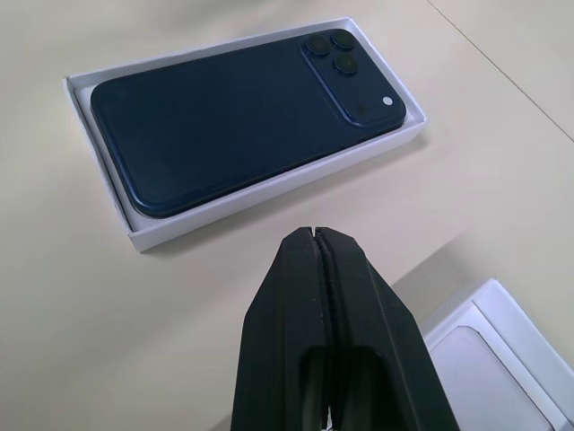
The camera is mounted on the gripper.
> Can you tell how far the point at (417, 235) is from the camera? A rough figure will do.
18 centimetres from the camera.
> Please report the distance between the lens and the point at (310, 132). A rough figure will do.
About 18 centimetres.
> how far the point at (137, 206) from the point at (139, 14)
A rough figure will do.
Close to 14 centimetres.
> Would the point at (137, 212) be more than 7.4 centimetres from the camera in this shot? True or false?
true
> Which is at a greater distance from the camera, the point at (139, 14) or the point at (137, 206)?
The point at (139, 14) is the farther one.
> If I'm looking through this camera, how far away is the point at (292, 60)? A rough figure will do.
Close to 20 centimetres.
